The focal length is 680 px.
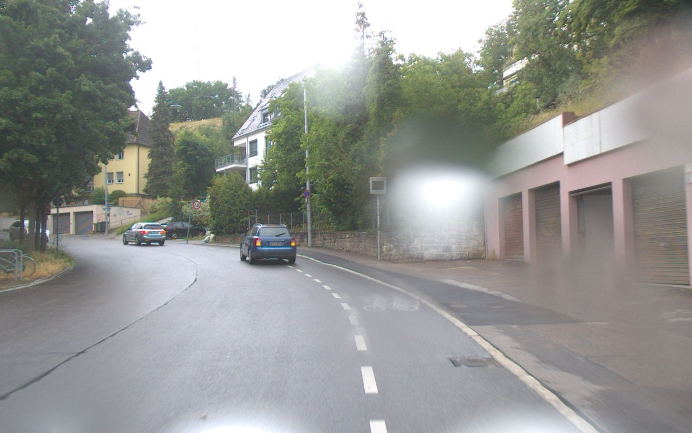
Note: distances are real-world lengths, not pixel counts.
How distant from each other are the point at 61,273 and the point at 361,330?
56.2 feet

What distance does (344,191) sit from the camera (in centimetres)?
3059

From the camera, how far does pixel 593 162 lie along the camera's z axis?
17.2 metres

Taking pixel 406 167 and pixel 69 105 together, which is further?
pixel 406 167

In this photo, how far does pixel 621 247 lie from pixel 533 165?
5.83 m

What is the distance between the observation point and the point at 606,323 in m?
9.74

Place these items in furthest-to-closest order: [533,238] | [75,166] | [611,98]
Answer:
[75,166], [533,238], [611,98]

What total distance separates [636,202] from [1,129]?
18.4 metres

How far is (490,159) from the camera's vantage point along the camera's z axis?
25.1 metres

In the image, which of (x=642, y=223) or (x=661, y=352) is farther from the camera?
(x=642, y=223)

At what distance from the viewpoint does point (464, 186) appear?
27.1m

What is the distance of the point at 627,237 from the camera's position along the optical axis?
15606 mm

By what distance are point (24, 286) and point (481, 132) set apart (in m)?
16.3

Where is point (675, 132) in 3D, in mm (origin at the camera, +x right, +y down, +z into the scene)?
(6707, -1633, 13562)

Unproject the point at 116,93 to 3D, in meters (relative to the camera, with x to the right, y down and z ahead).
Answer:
(-8.37, -4.26, 25.20)

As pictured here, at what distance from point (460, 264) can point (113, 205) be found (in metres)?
55.2

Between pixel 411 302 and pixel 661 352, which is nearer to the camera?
pixel 661 352

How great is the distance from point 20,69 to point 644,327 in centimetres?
2081

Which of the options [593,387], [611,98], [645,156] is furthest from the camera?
[611,98]

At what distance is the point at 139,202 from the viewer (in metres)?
78.1

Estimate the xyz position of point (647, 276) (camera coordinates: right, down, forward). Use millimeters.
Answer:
(6716, 1272, 14885)

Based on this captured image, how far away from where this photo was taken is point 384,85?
28379 mm

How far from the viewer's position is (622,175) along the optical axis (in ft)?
51.8
